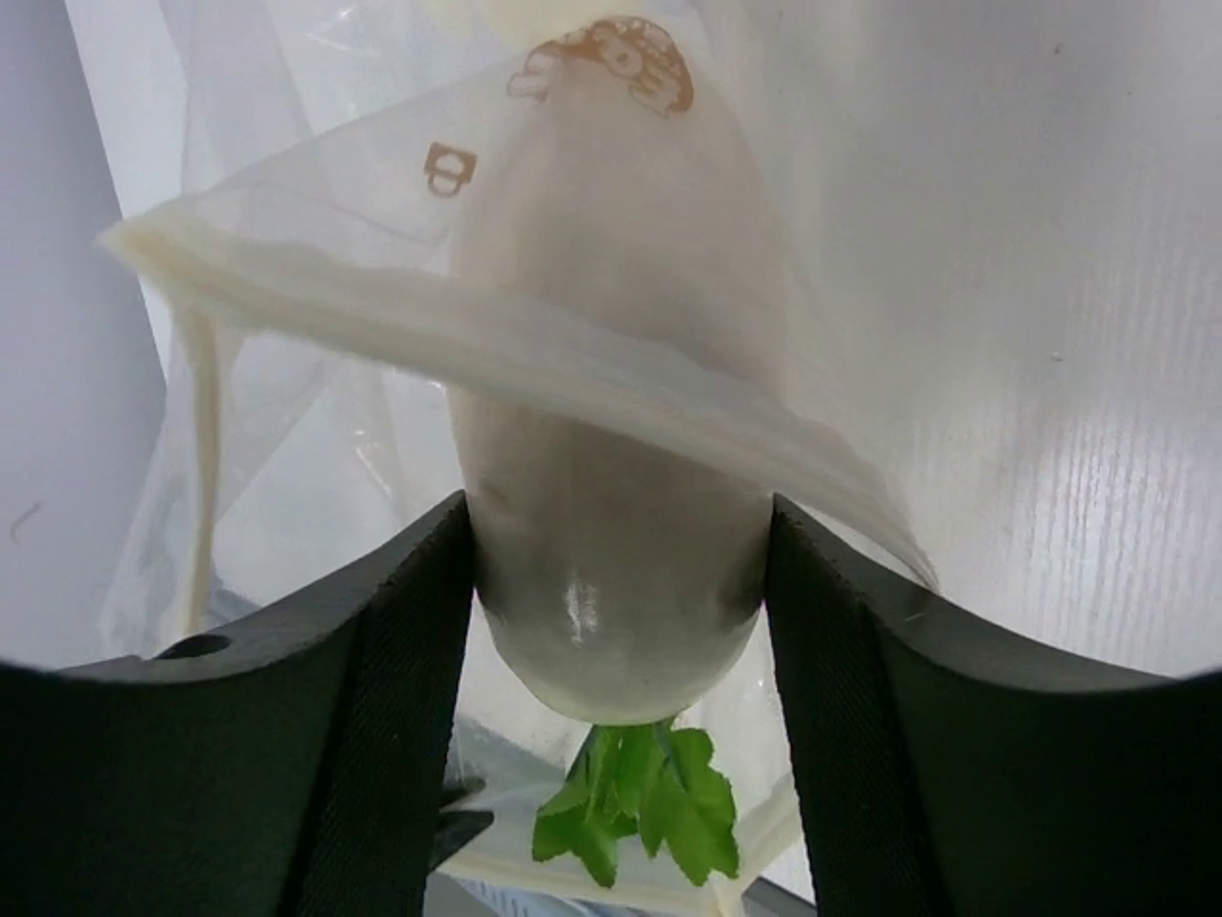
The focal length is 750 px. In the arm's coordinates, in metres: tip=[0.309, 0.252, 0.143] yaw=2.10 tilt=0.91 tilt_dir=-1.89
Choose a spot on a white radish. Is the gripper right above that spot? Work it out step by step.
White radish: pixel (608, 631)
Going straight down, the gripper lands at: (613, 548)
Offset right in the image ≈ 0.015 m
Offset up in the image ≈ -0.005 m
Image right, in the arm's axes = (cos(yaw), sin(yaw)) = (cos(2.10), sin(2.10)) = (-0.505, 0.863)
Image up, in the arm's axes = (-sin(yaw), cos(yaw)) = (-0.863, -0.505)
Move = offset right × image right + offset up × image up = 0.015 × (-0.505, 0.863) + (-0.005) × (-0.863, -0.505) = (-0.003, 0.015) m
Goal = tip + move = (0.309, 0.252) + (-0.003, 0.015) = (0.306, 0.267) m
Length of the move = √((-0.003)² + 0.015²) = 0.015 m
Lined up (within 0.02 m)? 0.015 < 0.02, so yes
